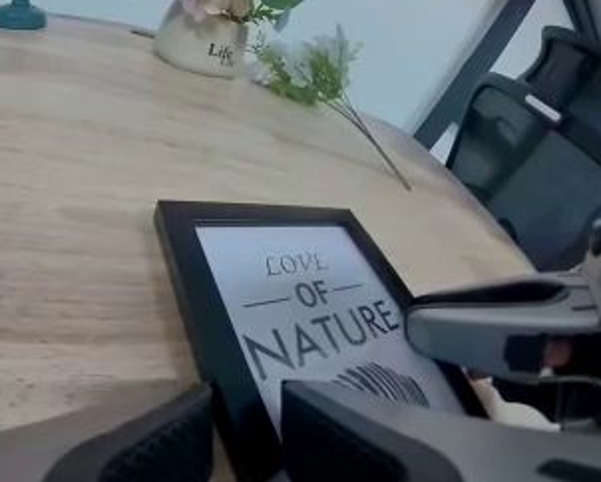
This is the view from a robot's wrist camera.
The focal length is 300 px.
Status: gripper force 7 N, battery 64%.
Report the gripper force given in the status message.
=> 7 N
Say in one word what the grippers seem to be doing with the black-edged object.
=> grasping
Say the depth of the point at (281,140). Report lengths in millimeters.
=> 307 millimetres
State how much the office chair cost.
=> can't tell from the photo
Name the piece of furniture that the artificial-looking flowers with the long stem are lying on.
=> the wooden table
